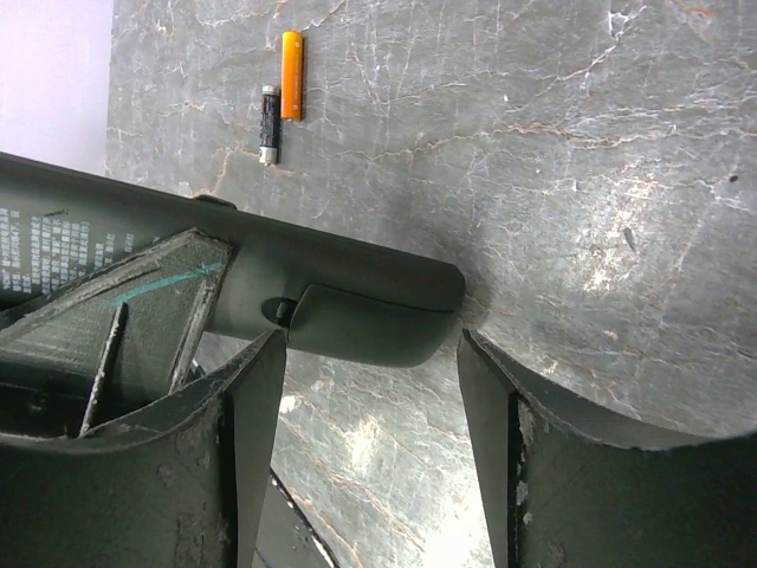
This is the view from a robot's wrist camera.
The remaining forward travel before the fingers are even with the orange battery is 16.4 cm.
